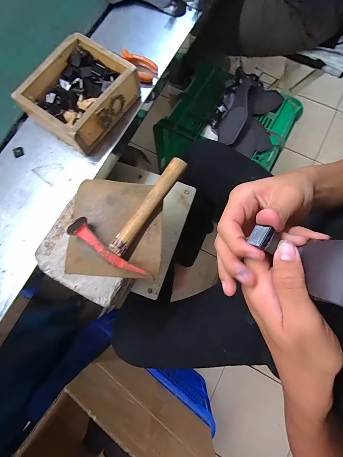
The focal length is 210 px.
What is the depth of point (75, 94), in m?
0.382
